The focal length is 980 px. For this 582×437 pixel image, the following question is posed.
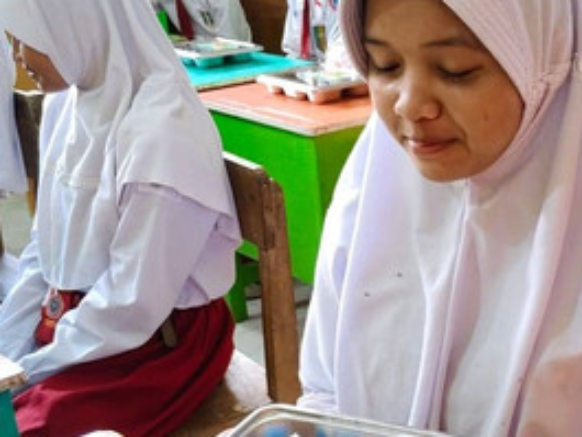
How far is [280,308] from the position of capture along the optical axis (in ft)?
5.39

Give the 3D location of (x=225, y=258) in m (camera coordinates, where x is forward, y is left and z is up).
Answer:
(1.76, 0.11, -0.07)

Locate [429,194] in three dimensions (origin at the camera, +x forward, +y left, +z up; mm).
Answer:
(1109, -157, 28)

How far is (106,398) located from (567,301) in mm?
925

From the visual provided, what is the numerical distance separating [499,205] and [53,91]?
1129 millimetres

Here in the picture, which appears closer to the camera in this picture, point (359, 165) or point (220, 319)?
point (359, 165)

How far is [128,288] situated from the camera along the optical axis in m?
1.67

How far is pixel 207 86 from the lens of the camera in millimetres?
3442

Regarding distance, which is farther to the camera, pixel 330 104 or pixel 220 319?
pixel 330 104

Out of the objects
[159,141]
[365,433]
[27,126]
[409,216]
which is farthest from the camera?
[27,126]

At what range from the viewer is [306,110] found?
9.75ft

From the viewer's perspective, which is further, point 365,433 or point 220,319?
point 220,319

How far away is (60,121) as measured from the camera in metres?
1.99

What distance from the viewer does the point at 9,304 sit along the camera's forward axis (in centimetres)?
201

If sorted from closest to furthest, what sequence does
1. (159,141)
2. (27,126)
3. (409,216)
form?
(409,216)
(159,141)
(27,126)

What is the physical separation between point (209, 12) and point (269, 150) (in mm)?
1880

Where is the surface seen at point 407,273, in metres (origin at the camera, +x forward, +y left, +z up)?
(1.14, -0.14, -0.06)

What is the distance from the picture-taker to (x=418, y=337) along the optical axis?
1.13 m

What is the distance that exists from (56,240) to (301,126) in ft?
3.42

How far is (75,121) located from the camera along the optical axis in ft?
6.21

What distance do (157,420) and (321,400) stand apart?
499mm

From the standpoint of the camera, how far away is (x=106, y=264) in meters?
1.79

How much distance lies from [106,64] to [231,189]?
35 centimetres
